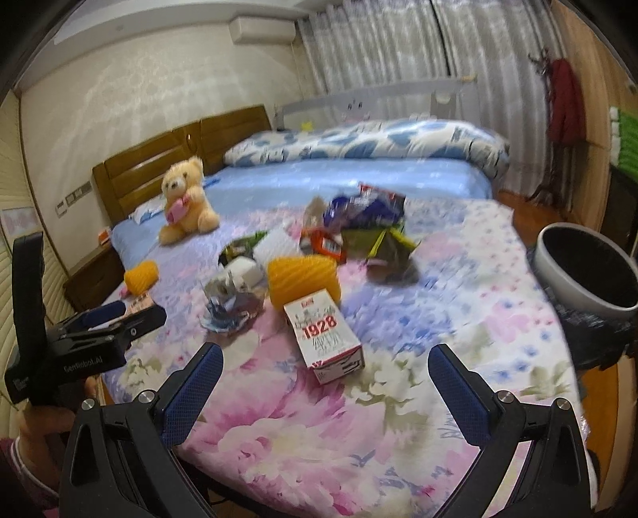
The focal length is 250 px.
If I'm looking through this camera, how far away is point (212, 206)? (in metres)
1.005 metres
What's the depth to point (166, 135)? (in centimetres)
149.7 centimetres
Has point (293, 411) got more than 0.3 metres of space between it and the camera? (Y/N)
N
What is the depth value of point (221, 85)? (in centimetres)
171.5 centimetres
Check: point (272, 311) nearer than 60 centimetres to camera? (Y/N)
Y
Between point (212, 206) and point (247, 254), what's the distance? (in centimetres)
79.6 centimetres
